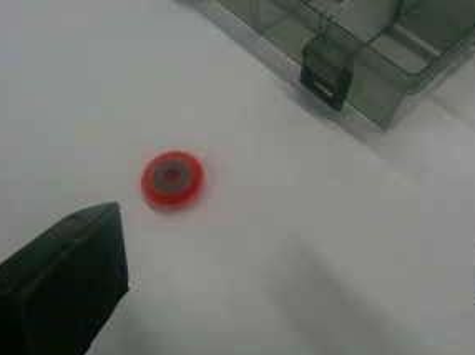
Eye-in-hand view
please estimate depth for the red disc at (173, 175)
16.8 cm or so.
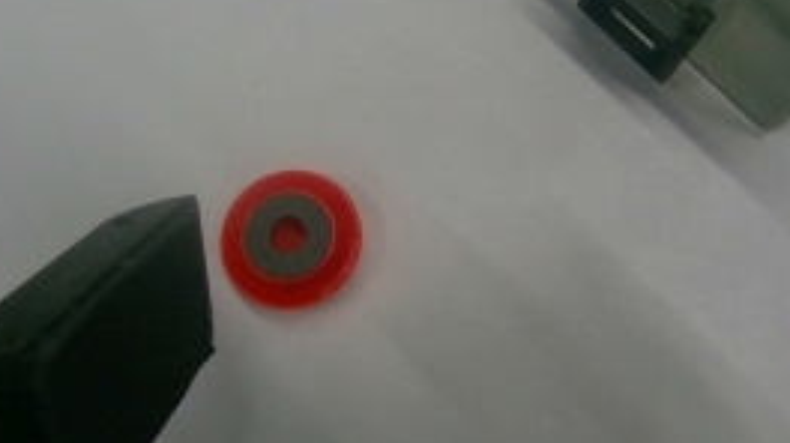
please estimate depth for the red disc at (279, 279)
13.0 cm or so.
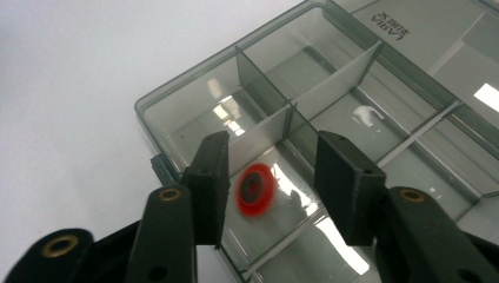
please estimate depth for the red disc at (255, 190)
14.5 cm or so.
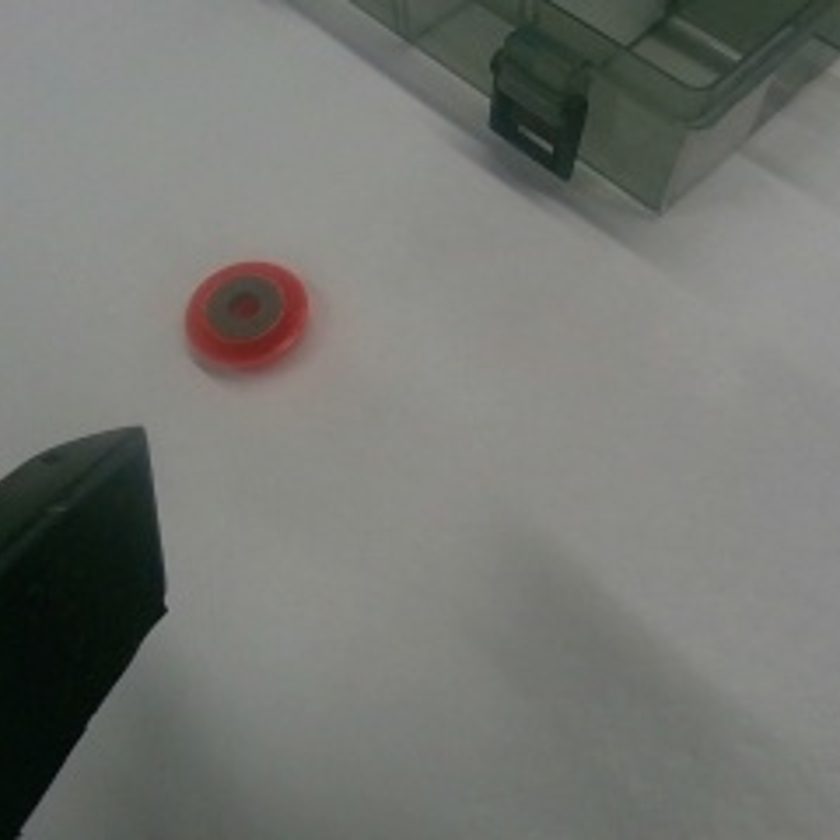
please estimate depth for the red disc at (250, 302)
18.2 cm or so.
